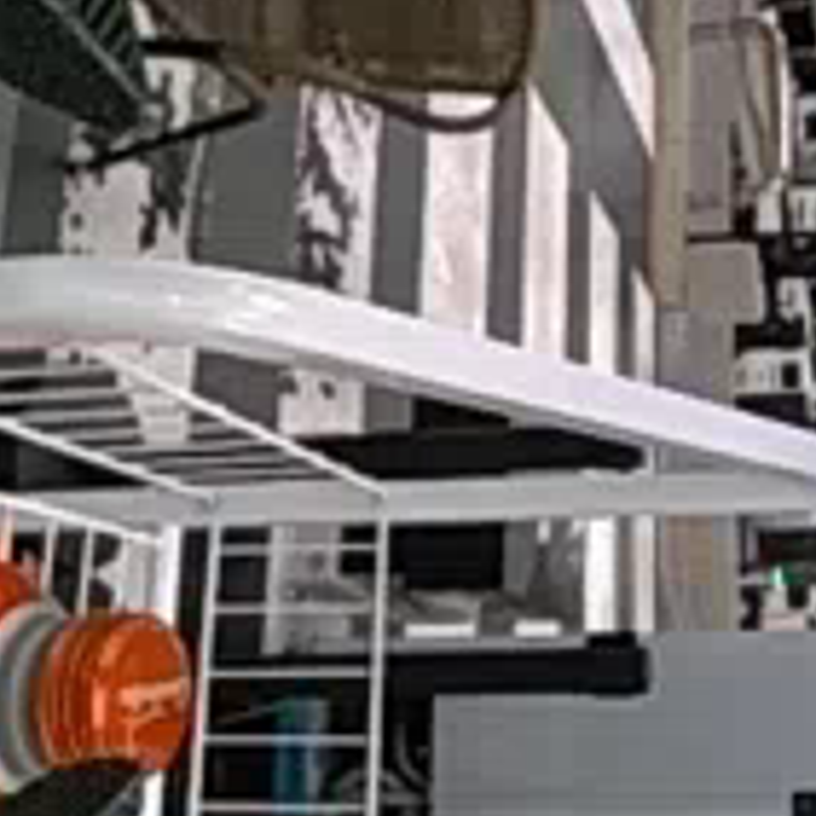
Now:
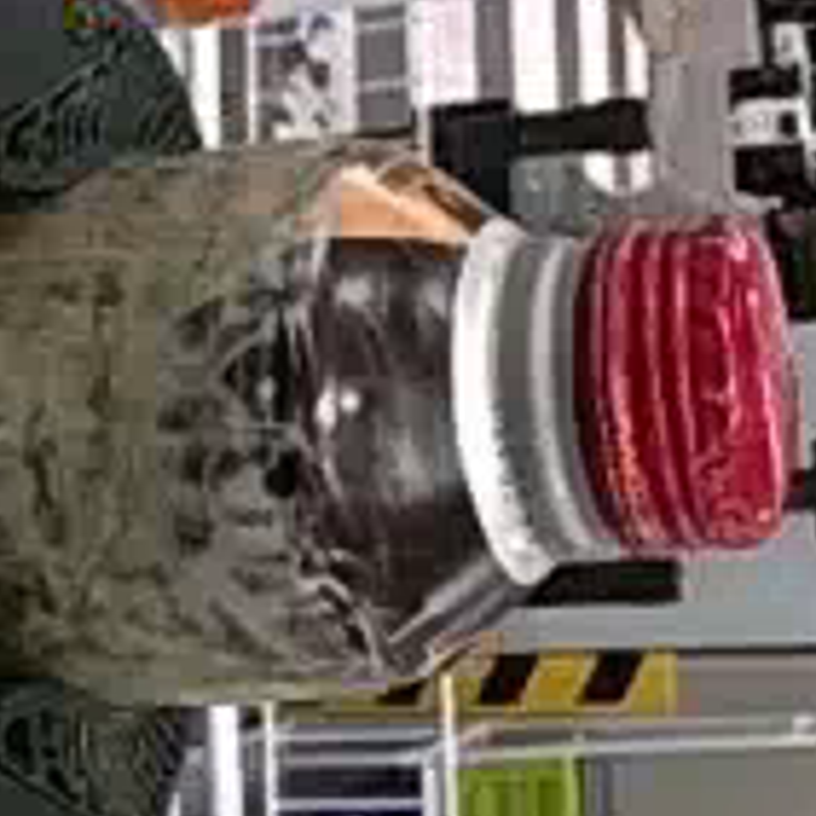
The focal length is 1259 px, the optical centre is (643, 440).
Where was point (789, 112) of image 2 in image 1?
[789, 365]
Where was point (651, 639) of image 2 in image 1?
out of view
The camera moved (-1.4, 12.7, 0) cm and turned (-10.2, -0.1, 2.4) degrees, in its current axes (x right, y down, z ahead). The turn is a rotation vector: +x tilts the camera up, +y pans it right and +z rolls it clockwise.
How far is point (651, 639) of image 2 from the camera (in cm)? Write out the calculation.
Same point in image 1: out of view, so can't triangulate
Estimated depth ~ 212.7 cm
